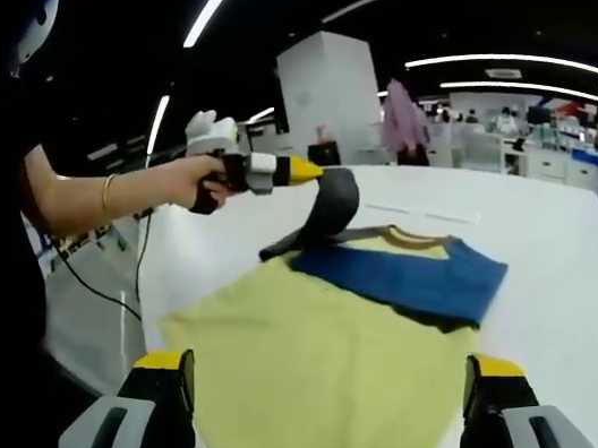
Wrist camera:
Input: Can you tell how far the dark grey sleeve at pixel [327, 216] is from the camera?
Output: roughly 33.1 cm
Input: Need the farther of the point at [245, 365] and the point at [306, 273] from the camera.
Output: the point at [306, 273]
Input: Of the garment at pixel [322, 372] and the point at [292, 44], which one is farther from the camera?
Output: the point at [292, 44]
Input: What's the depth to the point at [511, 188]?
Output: roughly 52.9 cm
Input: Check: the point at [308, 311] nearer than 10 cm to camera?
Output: no
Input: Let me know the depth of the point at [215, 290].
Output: roughly 37.1 cm
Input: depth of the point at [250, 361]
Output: roughly 21.9 cm
